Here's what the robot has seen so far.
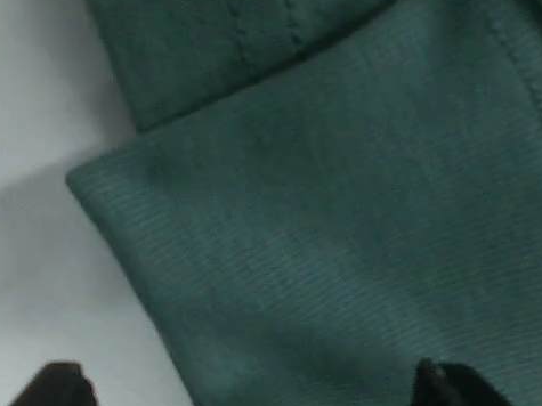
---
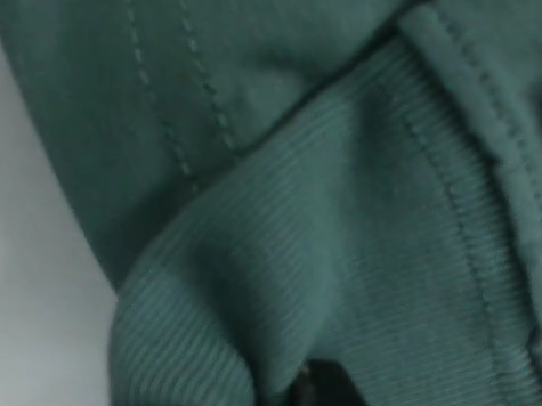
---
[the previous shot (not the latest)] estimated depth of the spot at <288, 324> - 0.128 m.
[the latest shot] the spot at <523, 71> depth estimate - 0.118 m.
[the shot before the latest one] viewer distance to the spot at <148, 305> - 0.126 m.
